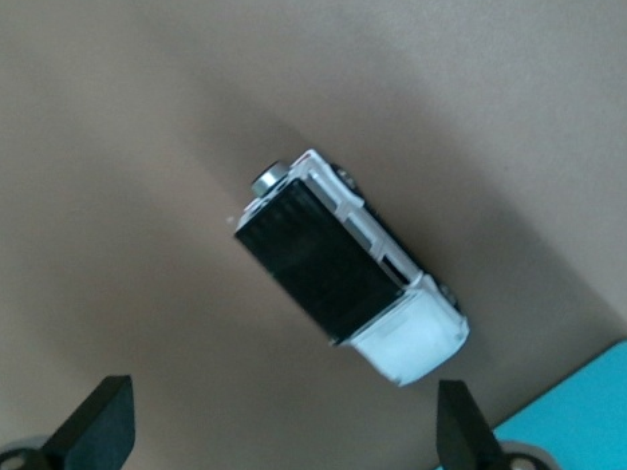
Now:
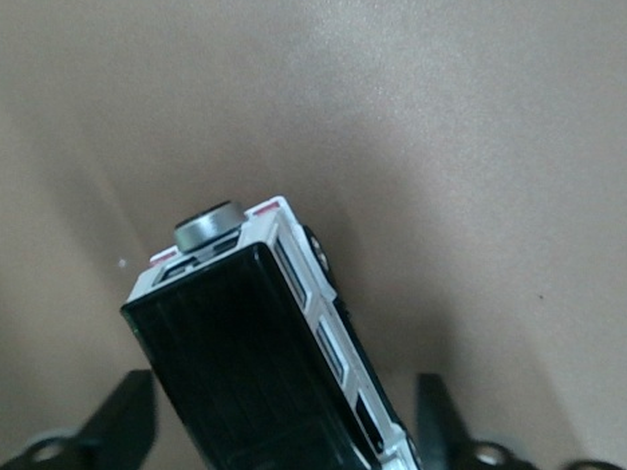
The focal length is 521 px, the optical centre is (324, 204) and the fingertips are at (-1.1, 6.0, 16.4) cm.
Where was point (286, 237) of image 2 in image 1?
[317, 173]
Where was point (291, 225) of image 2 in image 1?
[320, 165]
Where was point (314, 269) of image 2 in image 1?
[341, 188]
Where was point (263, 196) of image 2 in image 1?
[300, 151]
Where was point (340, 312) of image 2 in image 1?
[369, 210]
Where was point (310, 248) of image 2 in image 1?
[336, 176]
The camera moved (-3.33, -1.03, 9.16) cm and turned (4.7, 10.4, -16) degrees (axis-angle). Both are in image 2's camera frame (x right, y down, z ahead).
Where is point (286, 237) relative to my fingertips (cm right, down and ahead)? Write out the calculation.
Same point in image 1: (317, 173)
Lens distortion: small
Without the rotation = (317, 173) rotated by (-4.7, -10.4, 16) degrees = (225, 201)
Disparity in x = 225 - 286 = -61 px
Pixels from centre = 225 - 324 = -99 px
Depth = (focal length × move right - pixels from centre × move ahead) / disparity = (521 × (-3.33) - (-99) × 9.16) / (-61) = (-1734.93 - (-906.84)) / (-61) = -828.09 / (-61) = 13.6 cm
Right of the camera = (x - centre x) × depth / focal length = (286 - 324) × 13.6 / 521 = -1.0 cm
Down from the camera = (y - centre y) × depth / focal length = (237 - 204) × 13.6 / 521 = 0.9 cm
From the fingertips = (right, down, depth) - fingertips = (-1.0, 0.9, 13.6) - (-1.1, 6.0, 16.4) = (0.1, -5.1, -2.8) cm
Between the fingers? no
